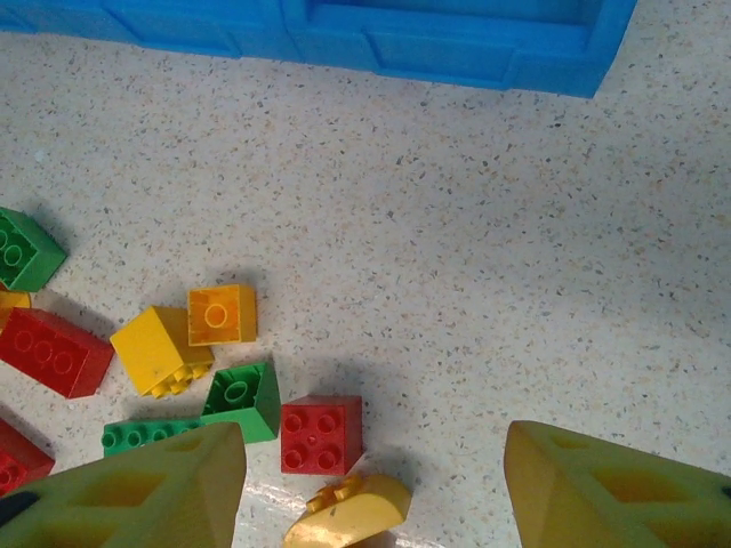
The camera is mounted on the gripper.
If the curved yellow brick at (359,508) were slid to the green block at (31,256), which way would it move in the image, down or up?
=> up
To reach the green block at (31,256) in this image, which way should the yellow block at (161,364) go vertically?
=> up
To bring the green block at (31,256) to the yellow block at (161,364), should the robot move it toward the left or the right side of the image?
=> right
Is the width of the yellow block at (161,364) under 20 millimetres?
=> no
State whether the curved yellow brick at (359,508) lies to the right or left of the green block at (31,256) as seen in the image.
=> right
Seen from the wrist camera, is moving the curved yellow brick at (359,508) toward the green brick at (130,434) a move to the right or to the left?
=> left
